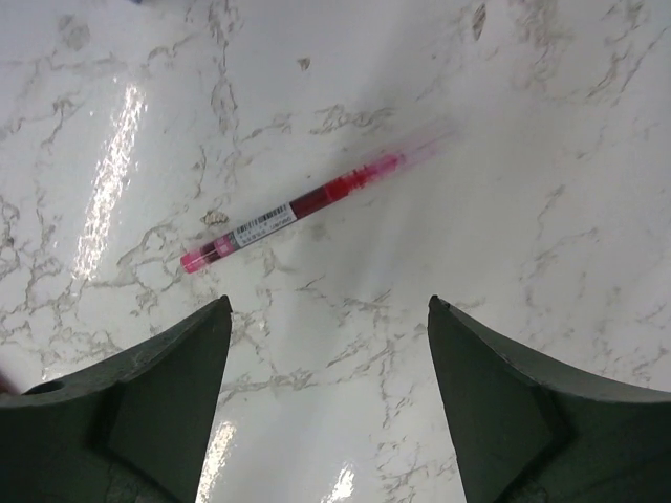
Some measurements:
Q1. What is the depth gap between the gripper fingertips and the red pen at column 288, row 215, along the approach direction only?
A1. Something like 5.6 cm.

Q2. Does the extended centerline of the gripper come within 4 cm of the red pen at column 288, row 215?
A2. yes

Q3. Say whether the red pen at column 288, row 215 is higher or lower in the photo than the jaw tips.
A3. In the photo, the red pen at column 288, row 215 appears higher than the jaw tips.

